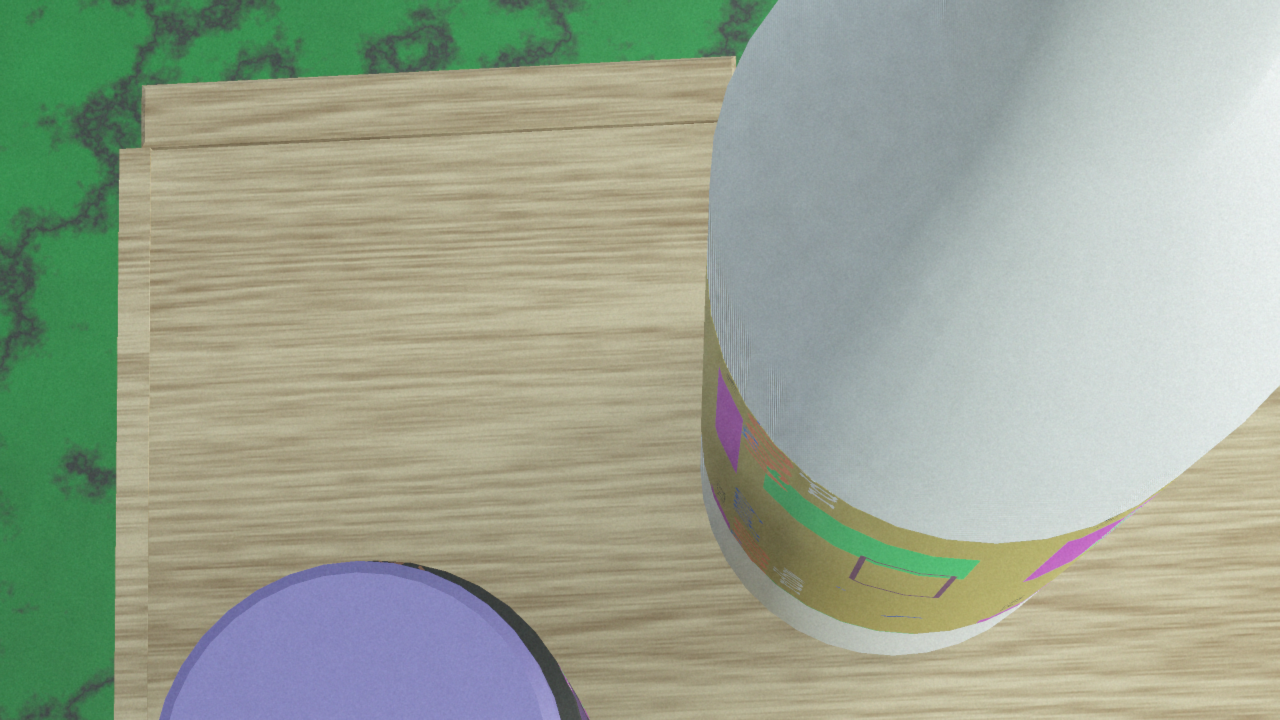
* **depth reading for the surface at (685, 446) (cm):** 45.0
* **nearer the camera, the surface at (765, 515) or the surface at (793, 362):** surface at (793, 362)
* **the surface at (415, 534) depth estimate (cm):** 44.7
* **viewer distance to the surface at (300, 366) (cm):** 45.5
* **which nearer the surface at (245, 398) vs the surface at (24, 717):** surface at (245, 398)
